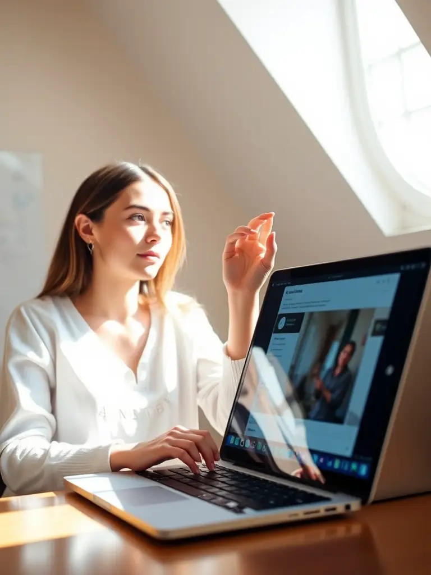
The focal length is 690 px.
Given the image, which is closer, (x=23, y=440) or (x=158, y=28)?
(x=23, y=440)

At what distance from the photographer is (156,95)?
241 centimetres

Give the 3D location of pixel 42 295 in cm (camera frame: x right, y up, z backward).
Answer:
(-46, -2, -182)

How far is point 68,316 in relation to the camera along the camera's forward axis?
1.72 meters

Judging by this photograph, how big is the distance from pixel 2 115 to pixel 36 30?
32 cm

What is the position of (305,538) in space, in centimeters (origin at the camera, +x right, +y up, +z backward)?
(9, -25, -69)

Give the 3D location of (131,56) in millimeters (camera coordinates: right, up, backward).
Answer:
(-290, 797, -2365)

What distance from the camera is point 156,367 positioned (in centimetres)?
173

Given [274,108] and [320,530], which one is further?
[274,108]

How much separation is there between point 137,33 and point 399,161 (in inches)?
37.4

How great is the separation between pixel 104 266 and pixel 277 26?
790 millimetres

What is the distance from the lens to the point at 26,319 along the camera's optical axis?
1.67 m

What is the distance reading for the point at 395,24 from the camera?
1864 millimetres

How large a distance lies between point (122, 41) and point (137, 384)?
127 cm

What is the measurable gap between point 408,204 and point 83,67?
3.92ft

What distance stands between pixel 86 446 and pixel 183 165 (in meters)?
1.42

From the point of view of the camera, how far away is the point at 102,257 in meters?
1.80

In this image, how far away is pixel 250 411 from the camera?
101 centimetres

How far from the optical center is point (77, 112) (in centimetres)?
232

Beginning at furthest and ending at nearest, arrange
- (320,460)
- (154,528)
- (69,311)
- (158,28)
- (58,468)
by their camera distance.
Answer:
(158,28) > (69,311) > (58,468) > (320,460) > (154,528)

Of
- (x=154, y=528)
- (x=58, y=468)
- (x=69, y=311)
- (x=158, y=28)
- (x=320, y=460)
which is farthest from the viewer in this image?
(x=158, y=28)

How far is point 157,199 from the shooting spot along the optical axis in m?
1.80

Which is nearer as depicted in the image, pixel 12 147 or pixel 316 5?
pixel 316 5
